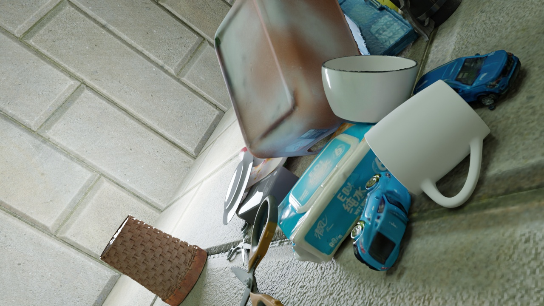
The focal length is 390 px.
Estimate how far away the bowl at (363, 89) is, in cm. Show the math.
Endpoints: (321, 78), (416, 78)
Real size ≈ 11.9 cm
Size in pixels = 416 − 321 = 95 px
Depth = focal length × real size / size in pixels = 390 × 11.9 / 95 = 48.9 cm
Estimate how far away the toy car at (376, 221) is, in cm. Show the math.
Endpoints: (395, 177), (367, 266)
Real size ≈ 9.2 cm
Size in pixels = √((395 − 367)² + (266 − 177)²) = 93 px
Depth = focal length × real size / size in pixels = 390 × 9.2 / 93 = 38.6 cm
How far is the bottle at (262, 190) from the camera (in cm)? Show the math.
Endpoints: (237, 216), (293, 174)
Real size ≈ 13.8 cm
Size in pixels = √((293 − 237)² + (216 − 174)²) = 70 px
Depth = focal length × real size / size in pixels = 390 × 13.8 / 70 = 76.9 cm
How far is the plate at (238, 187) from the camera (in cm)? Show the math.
Endpoints: (249, 152), (224, 224)
Real size ≈ 16.9 cm
Size in pixels = √((249 − 224)² + (224 − 152)²) = 76 px
Depth = focal length × real size / size in pixels = 390 × 16.9 / 76 = 86.7 cm
